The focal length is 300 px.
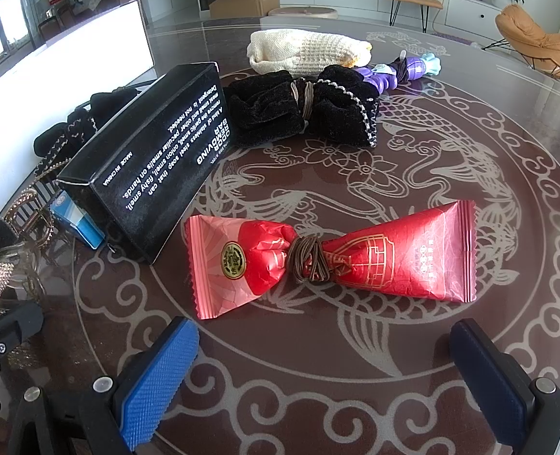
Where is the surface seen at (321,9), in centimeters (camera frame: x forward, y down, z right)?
(211.8, -194.3, 29.1)

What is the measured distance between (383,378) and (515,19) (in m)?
2.21

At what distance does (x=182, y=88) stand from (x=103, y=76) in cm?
23.7

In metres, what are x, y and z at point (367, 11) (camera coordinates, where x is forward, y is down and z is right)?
(2.022, -1.905, 0.689)

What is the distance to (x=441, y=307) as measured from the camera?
0.361ft

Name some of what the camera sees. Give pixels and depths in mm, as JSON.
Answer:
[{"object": "crinkled red packet", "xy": [332, 258], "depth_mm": 108}]

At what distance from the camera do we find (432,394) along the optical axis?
0.09 metres

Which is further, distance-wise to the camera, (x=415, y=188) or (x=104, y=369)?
(x=415, y=188)

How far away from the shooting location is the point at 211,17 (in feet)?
7.84

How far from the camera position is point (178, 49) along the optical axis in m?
0.37

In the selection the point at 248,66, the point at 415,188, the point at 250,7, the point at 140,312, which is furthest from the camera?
the point at 250,7

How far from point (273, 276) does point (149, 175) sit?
0.07 meters

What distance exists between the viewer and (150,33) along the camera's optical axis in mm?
506

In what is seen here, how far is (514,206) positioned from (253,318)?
159 millimetres

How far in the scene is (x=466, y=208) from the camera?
0.10m

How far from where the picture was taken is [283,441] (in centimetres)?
8.8

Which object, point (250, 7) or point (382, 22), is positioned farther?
point (250, 7)

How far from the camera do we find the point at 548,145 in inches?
6.69
